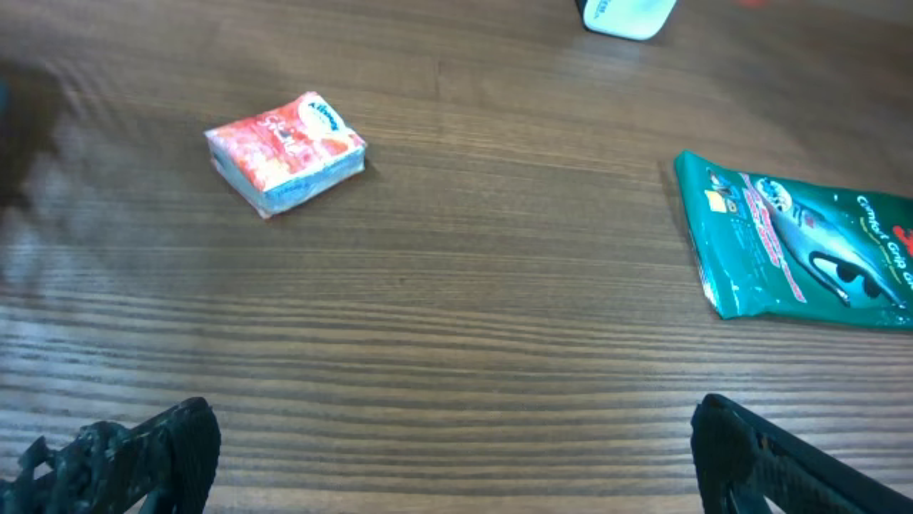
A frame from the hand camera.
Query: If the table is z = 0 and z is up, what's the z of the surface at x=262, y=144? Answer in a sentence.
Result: Its height is 1.2in.
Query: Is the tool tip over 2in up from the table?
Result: yes
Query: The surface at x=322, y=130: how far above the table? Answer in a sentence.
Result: Its height is 1.1in.
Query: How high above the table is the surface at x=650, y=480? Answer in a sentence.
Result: It's 0.0in up.
